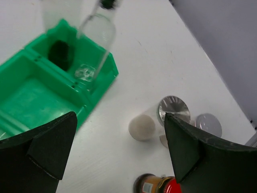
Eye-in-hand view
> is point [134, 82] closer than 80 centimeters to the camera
yes
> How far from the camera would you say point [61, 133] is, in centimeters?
approx. 11 centimeters
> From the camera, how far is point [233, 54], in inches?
approx. 25 inches
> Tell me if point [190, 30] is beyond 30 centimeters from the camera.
yes
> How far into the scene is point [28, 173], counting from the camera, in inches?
approx. 3 inches
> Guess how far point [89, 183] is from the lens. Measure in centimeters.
approx. 33 centimeters
